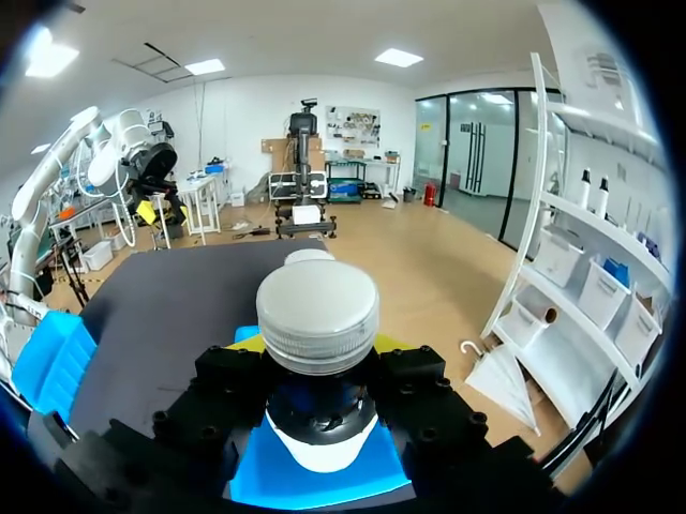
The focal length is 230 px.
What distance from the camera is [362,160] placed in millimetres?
4135

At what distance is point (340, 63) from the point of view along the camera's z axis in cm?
285.4

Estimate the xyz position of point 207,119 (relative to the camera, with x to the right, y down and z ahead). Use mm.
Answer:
(-2244, -2400, 3181)

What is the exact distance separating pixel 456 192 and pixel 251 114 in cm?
393.8

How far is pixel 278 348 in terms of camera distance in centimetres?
6.5

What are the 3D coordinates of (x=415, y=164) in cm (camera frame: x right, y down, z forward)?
(186.8, -190.5, 450.3)

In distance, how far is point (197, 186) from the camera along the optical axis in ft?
6.019

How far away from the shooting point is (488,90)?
2171mm

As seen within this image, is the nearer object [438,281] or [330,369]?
[330,369]

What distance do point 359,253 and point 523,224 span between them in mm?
2379

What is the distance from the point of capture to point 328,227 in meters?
2.532

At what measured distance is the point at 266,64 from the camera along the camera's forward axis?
8.834 feet

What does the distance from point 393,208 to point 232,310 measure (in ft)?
12.112

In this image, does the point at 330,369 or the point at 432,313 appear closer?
the point at 330,369

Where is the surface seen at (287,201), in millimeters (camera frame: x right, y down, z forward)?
(-687, -787, 3559)

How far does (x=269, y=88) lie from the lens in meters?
3.227

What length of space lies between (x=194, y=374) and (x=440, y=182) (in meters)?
4.550

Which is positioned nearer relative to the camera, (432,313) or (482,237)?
(432,313)

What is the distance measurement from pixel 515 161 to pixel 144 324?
3744 mm

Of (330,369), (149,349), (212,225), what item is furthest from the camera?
(212,225)

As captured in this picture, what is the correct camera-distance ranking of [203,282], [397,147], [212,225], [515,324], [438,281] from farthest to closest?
[397,147]
[212,225]
[438,281]
[515,324]
[203,282]

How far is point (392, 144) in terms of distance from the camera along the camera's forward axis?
13.997ft

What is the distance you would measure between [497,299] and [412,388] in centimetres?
211.6
